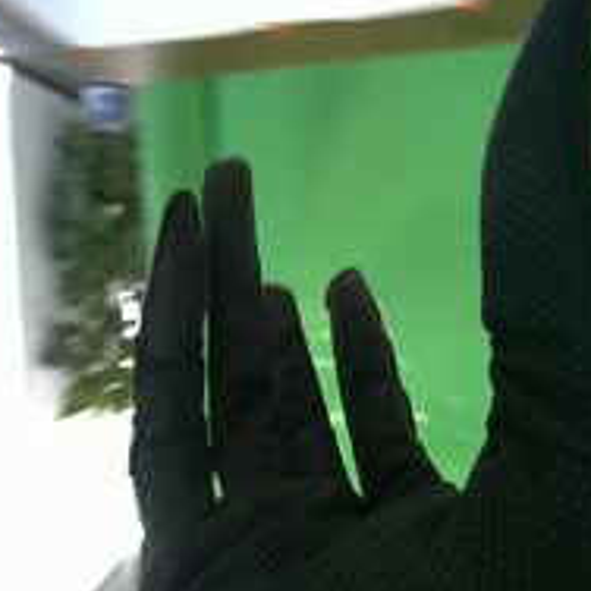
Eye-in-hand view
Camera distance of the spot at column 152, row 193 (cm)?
118.7 cm

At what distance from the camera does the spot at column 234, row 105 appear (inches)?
45.4 in

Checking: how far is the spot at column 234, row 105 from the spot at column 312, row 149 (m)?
0.271 m

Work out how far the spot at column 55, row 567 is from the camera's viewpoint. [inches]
101.9 in

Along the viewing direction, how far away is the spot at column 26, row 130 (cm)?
244.7 cm

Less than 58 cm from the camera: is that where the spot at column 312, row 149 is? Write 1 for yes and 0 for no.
0

